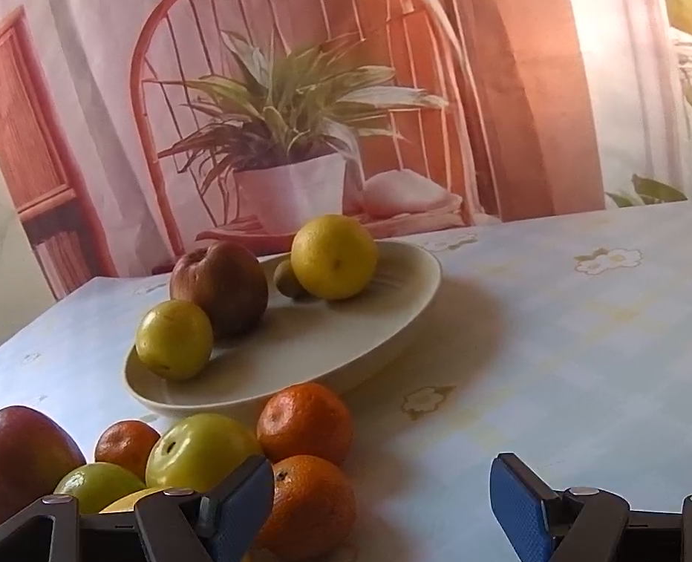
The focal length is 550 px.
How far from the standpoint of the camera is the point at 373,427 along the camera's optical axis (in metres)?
0.237

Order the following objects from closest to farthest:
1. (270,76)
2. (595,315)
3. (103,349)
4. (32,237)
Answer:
(595,315) → (103,349) → (270,76) → (32,237)

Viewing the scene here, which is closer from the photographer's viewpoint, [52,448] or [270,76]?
[52,448]

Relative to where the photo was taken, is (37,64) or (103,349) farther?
(37,64)

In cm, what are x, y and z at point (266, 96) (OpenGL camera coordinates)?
(-8.7, 19.9, -57.4)

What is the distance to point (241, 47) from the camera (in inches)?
21.96

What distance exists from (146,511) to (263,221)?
0.581 metres

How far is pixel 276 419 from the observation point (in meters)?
0.208

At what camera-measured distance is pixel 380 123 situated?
21.45 inches

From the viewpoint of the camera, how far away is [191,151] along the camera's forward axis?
0.640 meters

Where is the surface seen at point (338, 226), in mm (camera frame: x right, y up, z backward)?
(-5, 34, -347)

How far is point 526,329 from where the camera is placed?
274mm

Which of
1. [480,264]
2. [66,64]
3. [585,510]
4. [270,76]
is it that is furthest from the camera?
[66,64]

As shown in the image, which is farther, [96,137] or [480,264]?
[96,137]

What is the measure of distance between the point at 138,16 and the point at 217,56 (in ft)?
0.408

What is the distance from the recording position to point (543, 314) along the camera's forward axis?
28.4 centimetres

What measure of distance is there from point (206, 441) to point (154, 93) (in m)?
0.547

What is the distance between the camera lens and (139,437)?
0.230 meters

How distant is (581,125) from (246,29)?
0.357 m

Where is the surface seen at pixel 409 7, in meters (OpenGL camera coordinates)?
(0.056, 0.264, -0.484)

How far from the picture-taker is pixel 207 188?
0.660 metres

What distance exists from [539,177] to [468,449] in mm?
391

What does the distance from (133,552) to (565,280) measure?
0.289 meters
